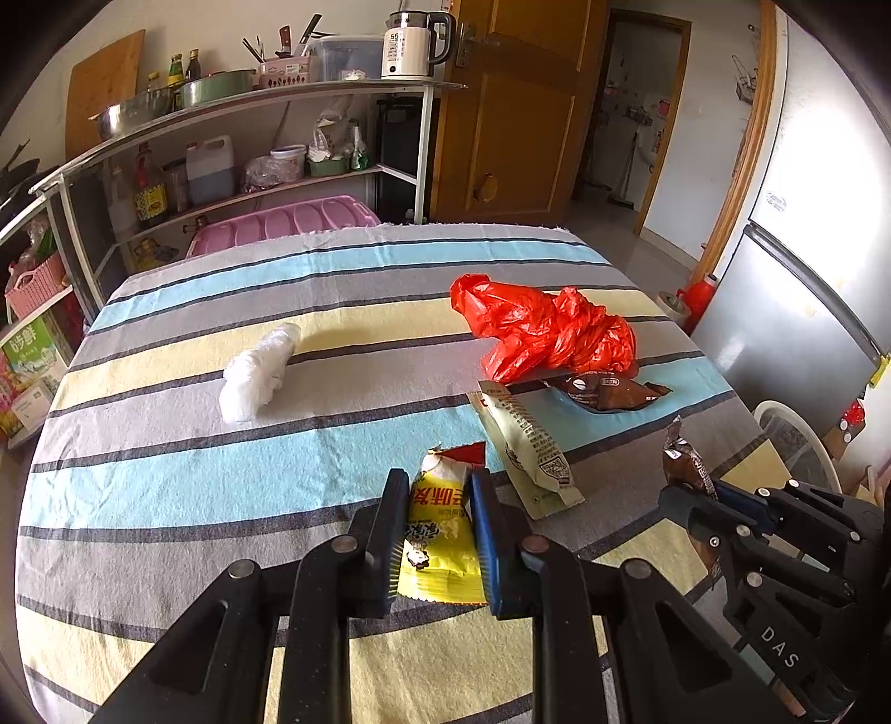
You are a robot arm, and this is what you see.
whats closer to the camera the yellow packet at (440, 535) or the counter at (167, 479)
yellow packet
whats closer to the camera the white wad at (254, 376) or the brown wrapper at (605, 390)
white wad
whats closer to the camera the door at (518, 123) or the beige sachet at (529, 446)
beige sachet
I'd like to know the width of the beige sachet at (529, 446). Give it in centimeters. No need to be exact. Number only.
3
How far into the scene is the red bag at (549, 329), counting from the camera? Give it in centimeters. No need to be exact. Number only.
18
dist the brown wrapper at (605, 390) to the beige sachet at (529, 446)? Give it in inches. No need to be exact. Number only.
3
